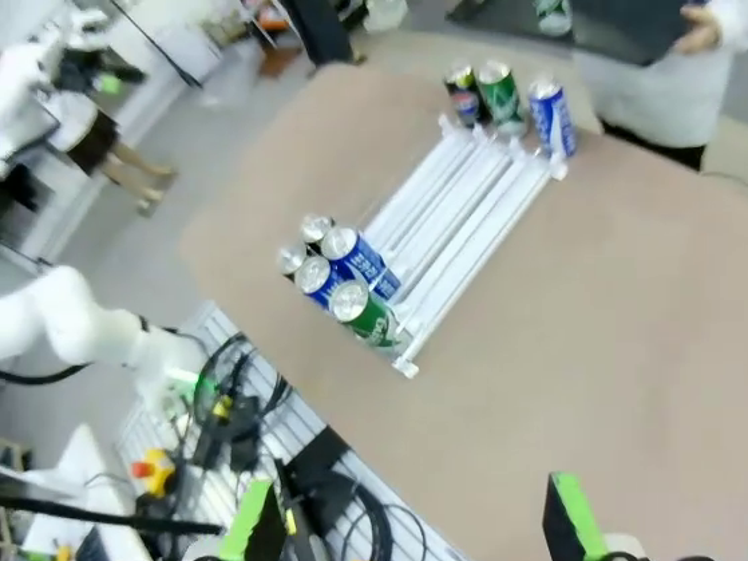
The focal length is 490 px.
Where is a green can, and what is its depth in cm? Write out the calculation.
Position in the image: (352, 307)
Edges: (355, 332), (384, 302)
Size in pixels = sqrt((384 - 355)^2 + (332 - 302)^2) = 42 px
Real size ≈ 4.9 cm
Distance = focal length * real size / size in pixels = 490 * 4.9 / 42 = 57.2 cm
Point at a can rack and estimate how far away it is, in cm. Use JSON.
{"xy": [454, 210], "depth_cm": 72.3}
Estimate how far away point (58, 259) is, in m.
3.602
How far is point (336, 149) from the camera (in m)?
0.905
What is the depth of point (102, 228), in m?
3.332
